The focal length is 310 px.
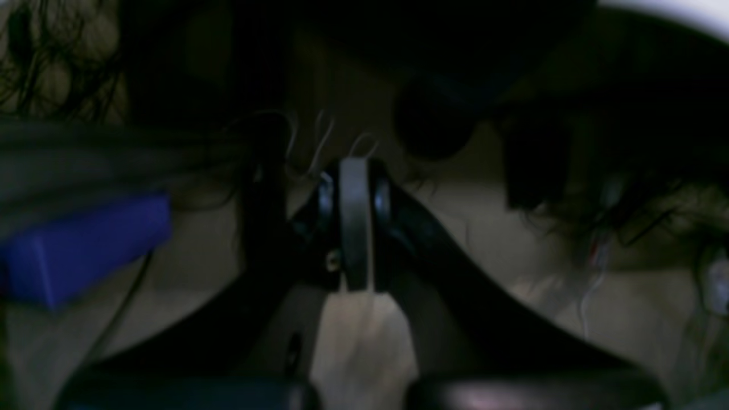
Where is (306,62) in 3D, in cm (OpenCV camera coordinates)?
(-16.3, -39.1, 85.4)

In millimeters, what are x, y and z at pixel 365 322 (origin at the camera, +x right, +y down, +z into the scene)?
(1, 386, 1029)

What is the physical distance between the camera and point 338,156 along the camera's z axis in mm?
916

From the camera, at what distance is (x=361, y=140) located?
3.003ft

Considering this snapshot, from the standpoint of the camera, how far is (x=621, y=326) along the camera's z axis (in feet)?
3.848

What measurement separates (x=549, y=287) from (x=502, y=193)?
399mm

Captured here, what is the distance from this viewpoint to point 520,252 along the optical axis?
1.054 m

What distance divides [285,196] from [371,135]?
0.309 metres

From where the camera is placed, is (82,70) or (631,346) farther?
(631,346)

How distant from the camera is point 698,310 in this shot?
120.8 cm

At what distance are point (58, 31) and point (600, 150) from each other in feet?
5.180

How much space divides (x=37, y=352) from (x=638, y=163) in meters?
1.999

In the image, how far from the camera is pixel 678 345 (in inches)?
48.43

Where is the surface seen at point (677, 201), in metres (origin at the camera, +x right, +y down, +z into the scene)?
(1.110, -0.013, 1.095)

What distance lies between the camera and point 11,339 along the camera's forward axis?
90.0cm

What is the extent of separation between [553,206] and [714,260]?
753 millimetres

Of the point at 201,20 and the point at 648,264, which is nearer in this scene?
the point at 201,20

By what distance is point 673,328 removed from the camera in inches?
47.62

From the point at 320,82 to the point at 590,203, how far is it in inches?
37.96

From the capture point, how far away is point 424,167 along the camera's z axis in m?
0.954
